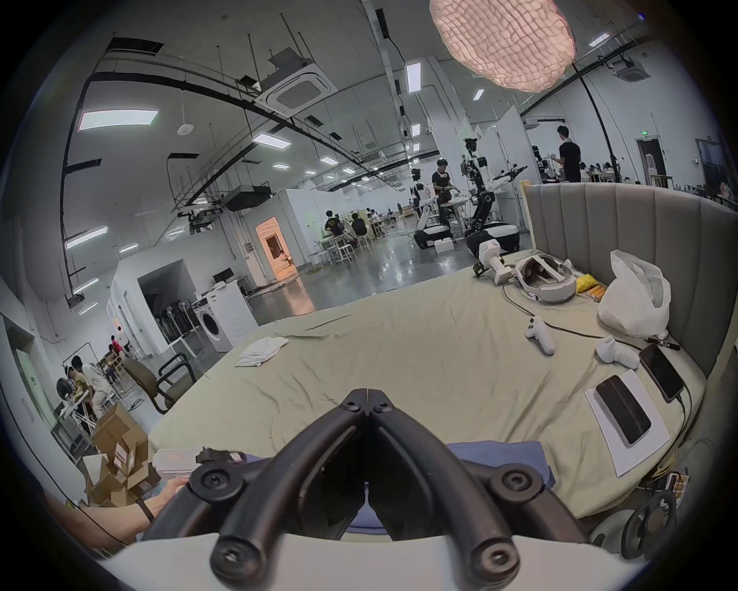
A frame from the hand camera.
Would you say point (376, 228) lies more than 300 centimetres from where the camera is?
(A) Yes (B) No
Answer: A
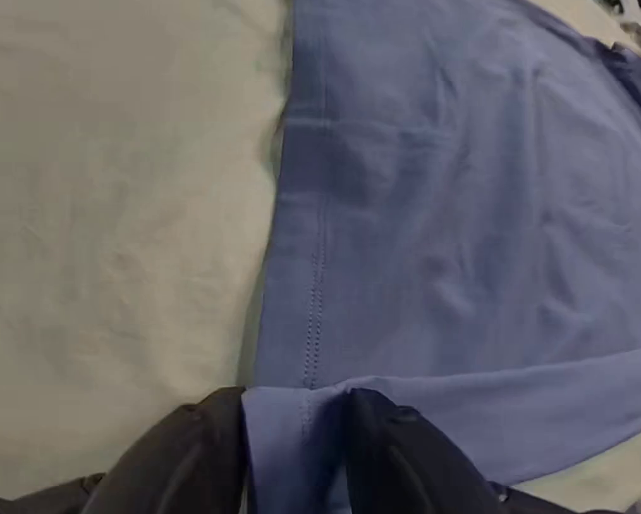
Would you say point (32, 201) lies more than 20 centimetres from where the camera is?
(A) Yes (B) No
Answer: B
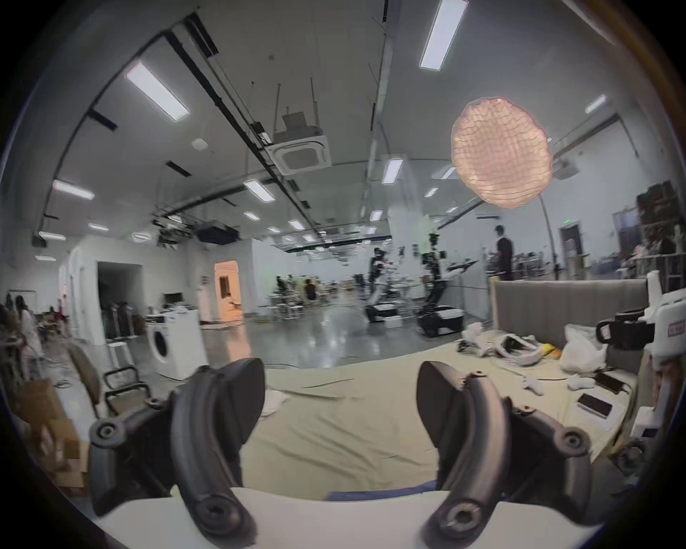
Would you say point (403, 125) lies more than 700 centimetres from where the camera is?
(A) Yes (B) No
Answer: B
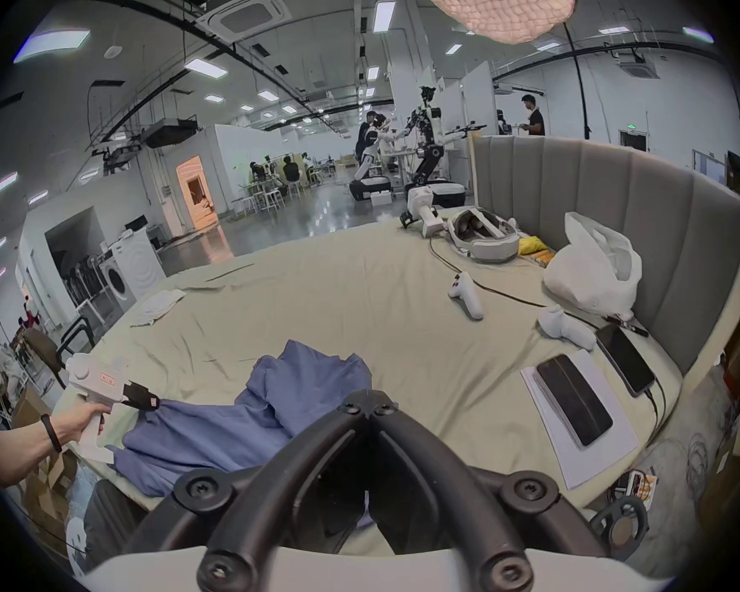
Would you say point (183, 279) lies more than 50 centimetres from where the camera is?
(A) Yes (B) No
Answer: A
